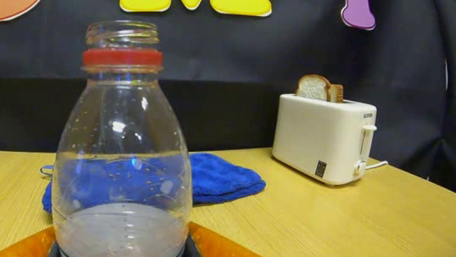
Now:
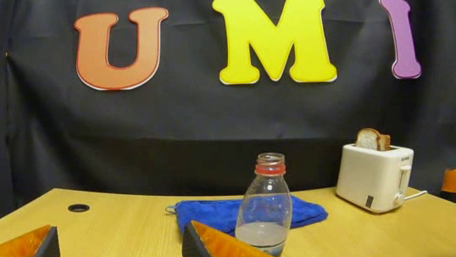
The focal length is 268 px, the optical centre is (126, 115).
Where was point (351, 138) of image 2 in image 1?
[290, 86]
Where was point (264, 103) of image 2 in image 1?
[177, 35]
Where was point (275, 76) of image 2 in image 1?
[192, 5]
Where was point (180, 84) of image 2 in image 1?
[71, 13]
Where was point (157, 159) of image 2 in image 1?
[38, 107]
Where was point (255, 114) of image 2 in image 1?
[164, 49]
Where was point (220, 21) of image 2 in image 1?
out of view
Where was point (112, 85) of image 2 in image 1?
out of view
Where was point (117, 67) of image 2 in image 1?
out of view
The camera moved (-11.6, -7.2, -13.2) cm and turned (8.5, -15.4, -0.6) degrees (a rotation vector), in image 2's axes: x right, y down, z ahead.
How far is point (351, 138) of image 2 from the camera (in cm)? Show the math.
Same point in image 1: (290, 86)
Lens distortion: too large to triangulate
Depth ~ 55.0 cm
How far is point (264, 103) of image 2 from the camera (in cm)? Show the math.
Same point in image 1: (177, 35)
Lens distortion: too large to triangulate
Depth ~ 63.1 cm
